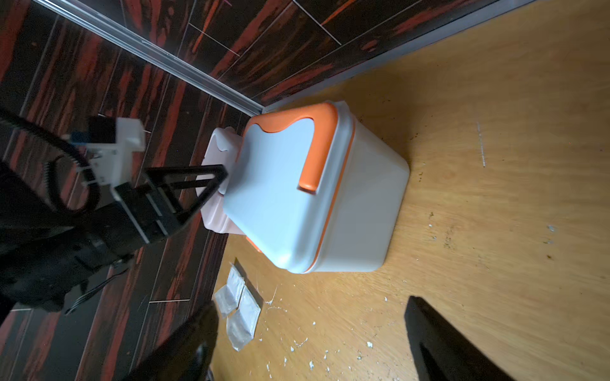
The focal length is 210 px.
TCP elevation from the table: 193 millimeters
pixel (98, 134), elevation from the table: 307 millimeters
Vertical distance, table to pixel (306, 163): 157 millimeters
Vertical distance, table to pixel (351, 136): 129 millimeters
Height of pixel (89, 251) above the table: 283 millimeters
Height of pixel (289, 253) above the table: 150 millimeters
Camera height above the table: 264 millimeters
